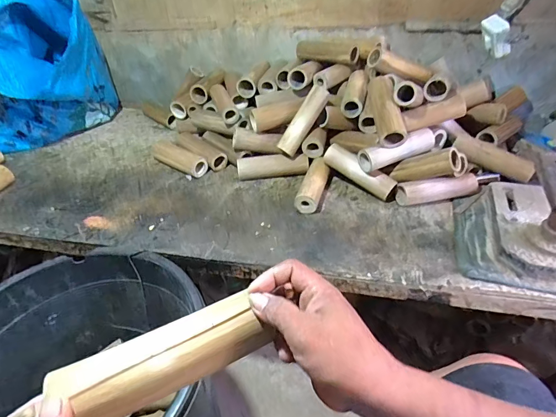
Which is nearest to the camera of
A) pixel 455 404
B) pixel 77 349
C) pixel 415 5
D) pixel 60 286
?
pixel 455 404

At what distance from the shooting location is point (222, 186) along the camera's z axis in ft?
3.160

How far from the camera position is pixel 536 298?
62.9 centimetres

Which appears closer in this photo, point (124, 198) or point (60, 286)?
point (60, 286)

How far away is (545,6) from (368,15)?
1.405 feet

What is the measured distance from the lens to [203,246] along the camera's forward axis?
2.580 feet

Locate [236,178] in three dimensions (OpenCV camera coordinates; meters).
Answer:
(-0.109, -0.079, 0.981)

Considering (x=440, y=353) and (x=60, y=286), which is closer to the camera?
(x=60, y=286)

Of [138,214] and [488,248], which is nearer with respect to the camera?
[488,248]

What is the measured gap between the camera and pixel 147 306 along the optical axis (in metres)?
0.859

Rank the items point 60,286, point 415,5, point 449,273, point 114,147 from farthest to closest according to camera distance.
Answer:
point 114,147 > point 415,5 > point 60,286 > point 449,273

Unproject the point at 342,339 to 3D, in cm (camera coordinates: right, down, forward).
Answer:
(4.9, 9.9, 28.3)

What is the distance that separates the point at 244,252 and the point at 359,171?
0.338 metres

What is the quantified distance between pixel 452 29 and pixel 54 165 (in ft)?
3.909

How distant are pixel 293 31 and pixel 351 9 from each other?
0.178 m

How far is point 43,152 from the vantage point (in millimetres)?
1156

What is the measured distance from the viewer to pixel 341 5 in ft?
3.549

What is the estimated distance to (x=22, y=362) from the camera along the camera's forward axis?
796 mm

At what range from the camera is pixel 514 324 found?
874 millimetres

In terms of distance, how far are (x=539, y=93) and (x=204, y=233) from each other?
99.3cm

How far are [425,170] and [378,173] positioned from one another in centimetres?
10.8

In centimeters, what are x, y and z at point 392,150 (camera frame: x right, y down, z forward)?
(25.9, -13.2, 85.2)

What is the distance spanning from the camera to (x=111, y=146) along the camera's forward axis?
1168mm
